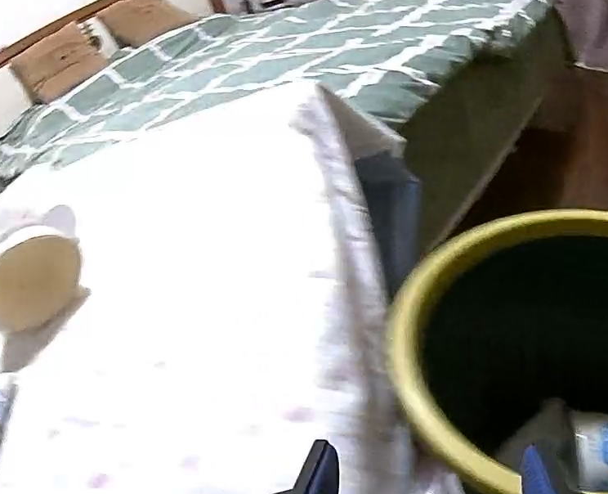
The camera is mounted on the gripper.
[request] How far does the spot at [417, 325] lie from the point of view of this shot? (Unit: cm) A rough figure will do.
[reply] Roughly 29 cm
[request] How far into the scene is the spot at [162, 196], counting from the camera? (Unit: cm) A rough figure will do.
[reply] Roughly 42 cm
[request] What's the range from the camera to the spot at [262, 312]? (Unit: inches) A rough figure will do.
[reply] Roughly 10 in
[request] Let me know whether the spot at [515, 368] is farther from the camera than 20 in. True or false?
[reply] False
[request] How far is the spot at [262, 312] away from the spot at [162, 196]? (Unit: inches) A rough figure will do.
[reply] Roughly 8 in
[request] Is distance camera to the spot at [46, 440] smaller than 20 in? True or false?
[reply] True
